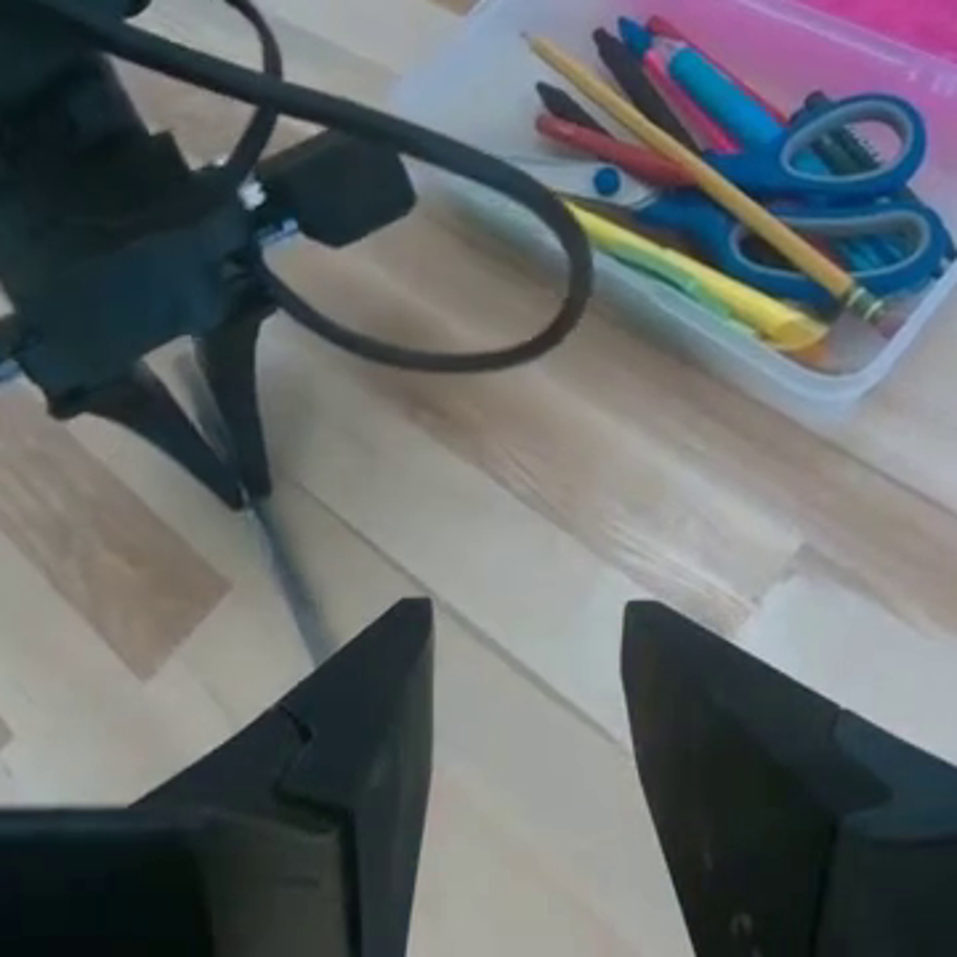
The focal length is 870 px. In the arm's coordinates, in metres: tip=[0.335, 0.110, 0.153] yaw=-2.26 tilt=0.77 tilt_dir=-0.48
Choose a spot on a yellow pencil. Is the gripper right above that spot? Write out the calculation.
Yellow pencil: pixel (809, 261)
Going straight down, the gripper lands at: (590, 754)
Error right in the picture ~ 0.082 m
Error up in the picture ~ 0.153 m
Picture right, in the arm's axes = (cos(yaw), sin(yaw)) = (cos(-2.26), sin(-2.26)) = (-0.636, -0.772)
Picture up, in the arm's axes = (-sin(yaw), cos(yaw)) = (0.772, -0.636)
Move = error right * picture right + error up * picture up = 0.082 * (-0.636, -0.772) + 0.153 * (0.772, -0.636) = (0.066, -0.161) m
Target = tip + move = (0.335, 0.110) + (0.066, -0.161) = (0.401, -0.051) m
Distance to move = sqrt(0.066**2 + (-0.161)**2) = 0.174 m
Lined up (within 0.02 m)? 0.174 >= 0.02, so no
